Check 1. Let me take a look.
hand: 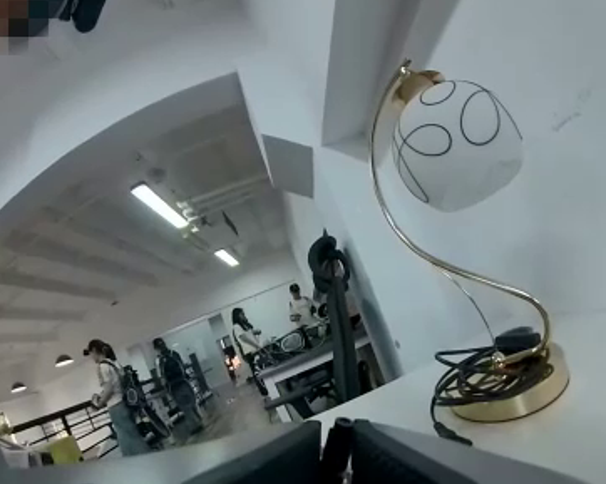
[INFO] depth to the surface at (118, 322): 4.4 meters.
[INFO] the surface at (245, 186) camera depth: 3.5 meters.
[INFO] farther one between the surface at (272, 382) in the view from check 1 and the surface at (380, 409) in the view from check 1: The surface at (272, 382) in the view from check 1.
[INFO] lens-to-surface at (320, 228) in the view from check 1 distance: 1.7 meters.
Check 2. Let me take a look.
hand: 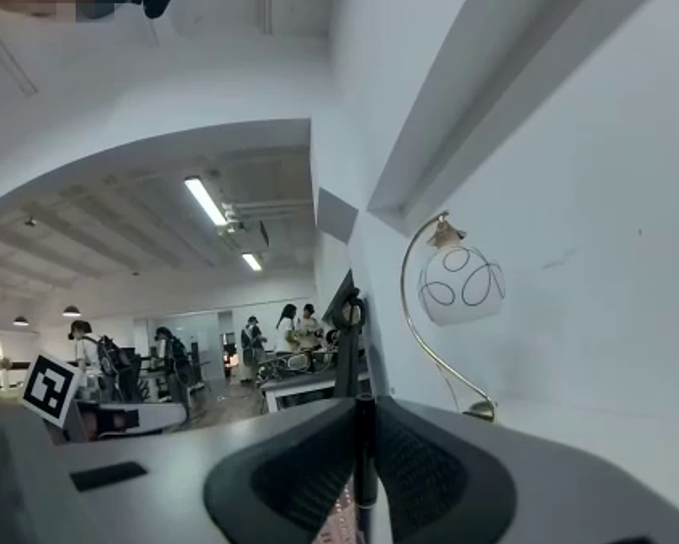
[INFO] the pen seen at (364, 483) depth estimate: 0.1 meters.
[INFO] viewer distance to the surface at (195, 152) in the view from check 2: 1.4 meters.
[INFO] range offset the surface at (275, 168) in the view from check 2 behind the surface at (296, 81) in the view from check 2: 1.7 meters.
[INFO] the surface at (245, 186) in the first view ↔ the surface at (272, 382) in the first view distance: 2.7 meters.
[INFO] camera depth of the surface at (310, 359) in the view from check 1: 1.4 meters.
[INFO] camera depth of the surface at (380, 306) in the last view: 0.9 meters.
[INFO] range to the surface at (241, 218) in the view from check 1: 4.4 meters.
